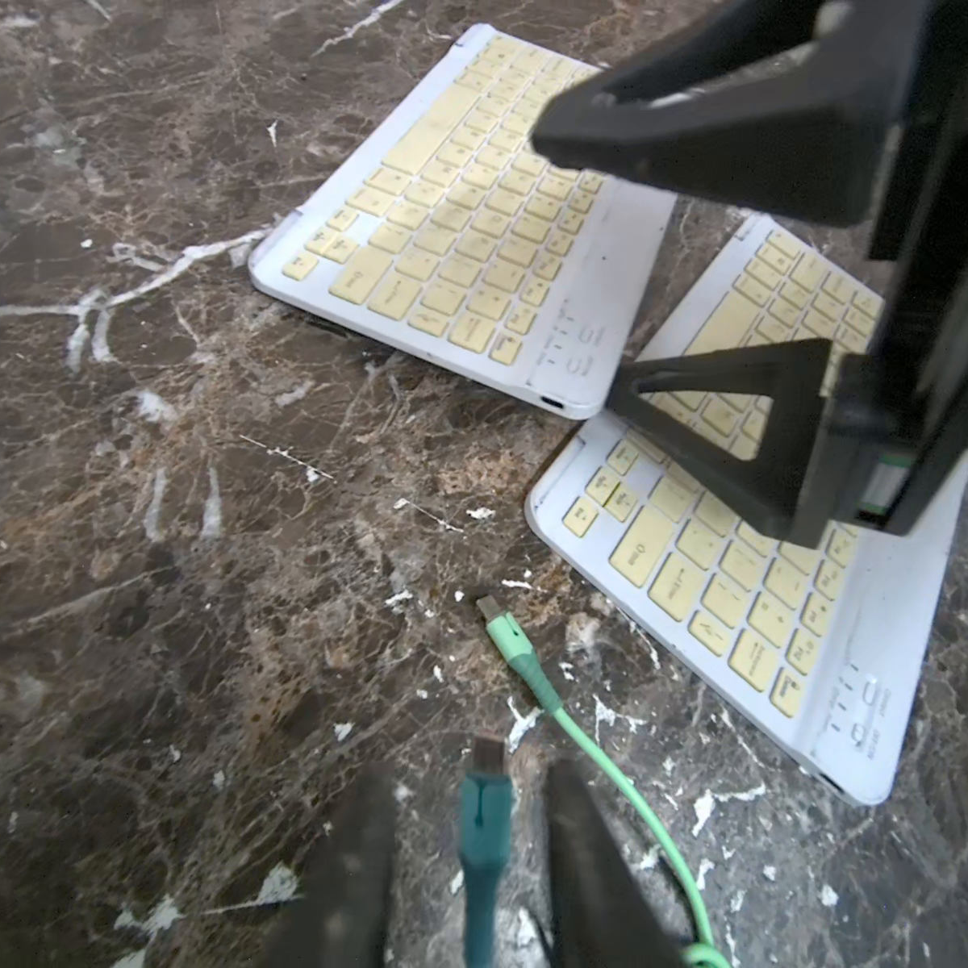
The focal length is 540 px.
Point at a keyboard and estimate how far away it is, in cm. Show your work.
Pixel: (469, 253)
Opposite edges: (355, 151), (649, 270)
Size in the image = √((649 - 355)² + (270 - 151)²) = 317 px
Physical size ≈ 14.8 cm
Distance from the camera = focal length × physical size / size in the image = 540 × 14.8 / 317 = 25.2 cm
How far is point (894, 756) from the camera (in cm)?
18.5
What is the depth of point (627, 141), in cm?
11.1
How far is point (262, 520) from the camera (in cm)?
17.7
